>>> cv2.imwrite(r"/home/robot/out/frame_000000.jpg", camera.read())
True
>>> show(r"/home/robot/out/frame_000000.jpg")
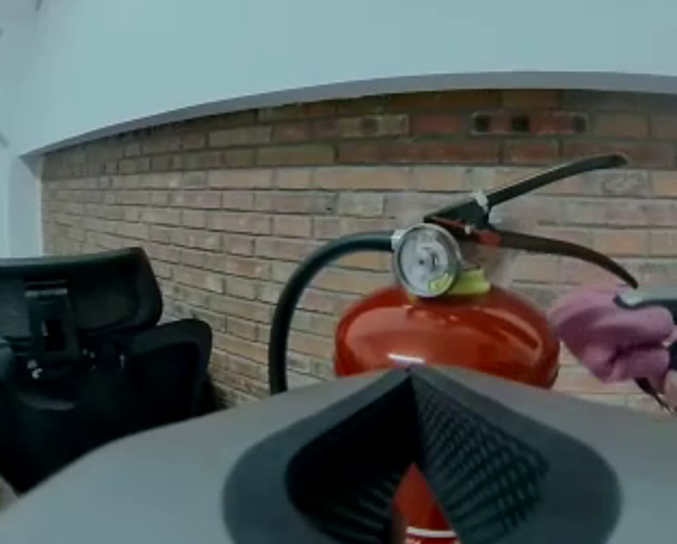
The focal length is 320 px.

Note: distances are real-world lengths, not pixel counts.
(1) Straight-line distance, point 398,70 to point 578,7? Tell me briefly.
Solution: From point 398,70 to point 578,7 it is 12.8 inches.
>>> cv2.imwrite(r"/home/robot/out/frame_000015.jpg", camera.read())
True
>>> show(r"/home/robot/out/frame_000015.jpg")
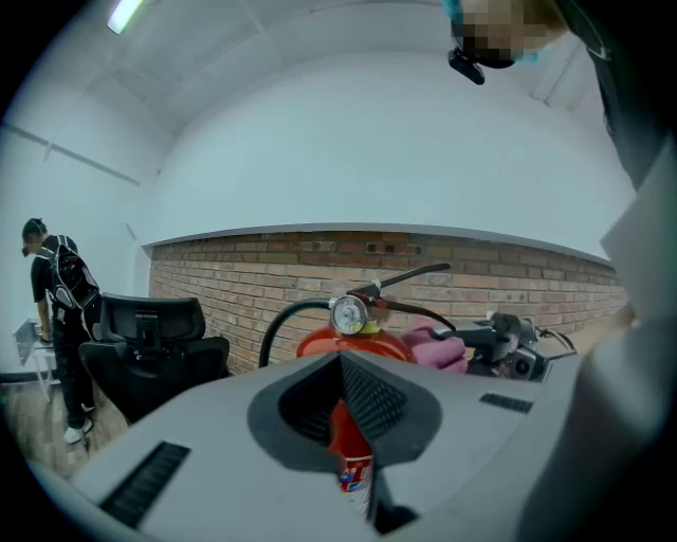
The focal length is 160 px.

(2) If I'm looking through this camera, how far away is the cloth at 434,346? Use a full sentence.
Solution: The estimated depth of the cloth at 434,346 from the camera is 6.2 inches.
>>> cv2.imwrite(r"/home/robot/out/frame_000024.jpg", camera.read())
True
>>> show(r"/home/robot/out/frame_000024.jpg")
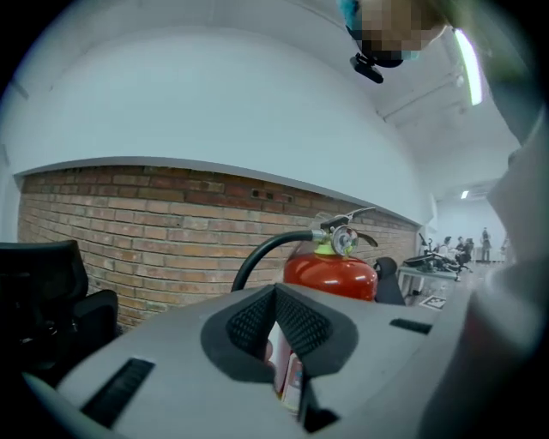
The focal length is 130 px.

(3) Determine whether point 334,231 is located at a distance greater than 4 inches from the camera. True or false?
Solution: True
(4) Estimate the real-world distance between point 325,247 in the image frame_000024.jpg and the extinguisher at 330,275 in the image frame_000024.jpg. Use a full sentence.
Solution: The actual distance between point 325,247 in the image frame_000024.jpg and the extinguisher at 330,275 in the image frame_000024.jpg is close to 1.5 inches.
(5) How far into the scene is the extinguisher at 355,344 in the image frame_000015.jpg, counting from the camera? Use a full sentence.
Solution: The extinguisher at 355,344 in the image frame_000015.jpg lies at roughly 5.6 inches from the camera.
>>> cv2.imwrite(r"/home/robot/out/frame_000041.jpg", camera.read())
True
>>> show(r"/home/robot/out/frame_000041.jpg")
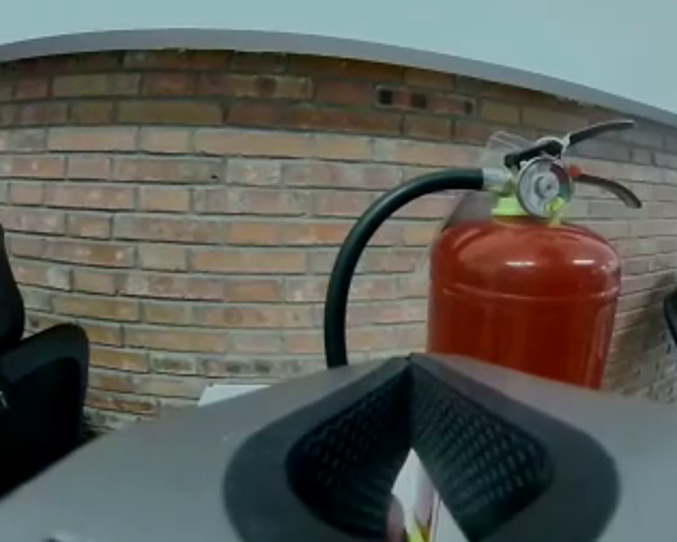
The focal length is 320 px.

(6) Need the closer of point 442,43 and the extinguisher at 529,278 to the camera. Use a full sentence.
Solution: Between point 442,43 and the extinguisher at 529,278, the one that comes first in depth is the extinguisher at 529,278.
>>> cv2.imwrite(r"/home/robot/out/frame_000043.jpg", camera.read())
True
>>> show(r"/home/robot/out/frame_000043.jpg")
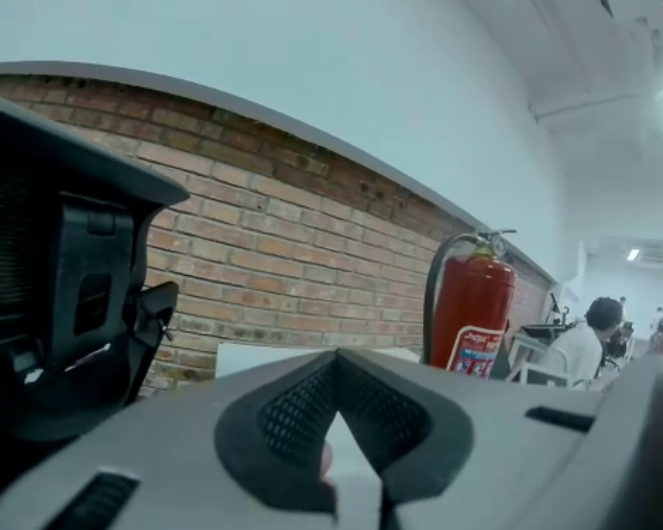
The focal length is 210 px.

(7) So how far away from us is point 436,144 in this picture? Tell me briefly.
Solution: The depth of point 436,144 is 27.5 inches.
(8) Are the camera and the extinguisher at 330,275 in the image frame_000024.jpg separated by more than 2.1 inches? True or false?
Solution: True
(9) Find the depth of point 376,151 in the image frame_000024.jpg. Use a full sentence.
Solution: Measured from the camera, point 376,151 in the image frame_000024.jpg is 36.4 inches away.
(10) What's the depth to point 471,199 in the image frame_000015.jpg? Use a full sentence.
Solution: The image puts point 471,199 in the image frame_000015.jpg at a depth of 17.5 inches.
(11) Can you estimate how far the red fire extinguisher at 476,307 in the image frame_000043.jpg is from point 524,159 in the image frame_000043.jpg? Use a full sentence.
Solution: The straight-line distance between point 524,159 in the image frame_000043.jpg and the red fire extinguisher at 476,307 in the image frame_000043.jpg is 65.8 inches.
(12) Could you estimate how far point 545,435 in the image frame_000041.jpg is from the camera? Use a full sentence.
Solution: The z-distance from the camera to point 545,435 in the image frame_000041.jpg is 2.4 inches.
